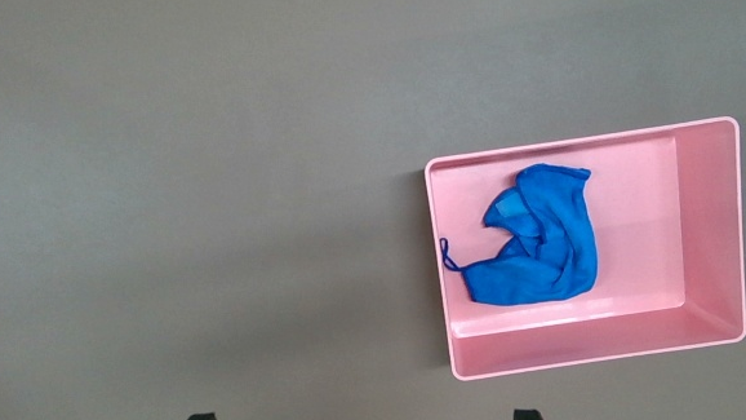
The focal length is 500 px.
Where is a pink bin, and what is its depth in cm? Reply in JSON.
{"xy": [664, 184], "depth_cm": 61.0}
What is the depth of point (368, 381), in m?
0.66
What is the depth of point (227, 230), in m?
0.62
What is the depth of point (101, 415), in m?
0.67
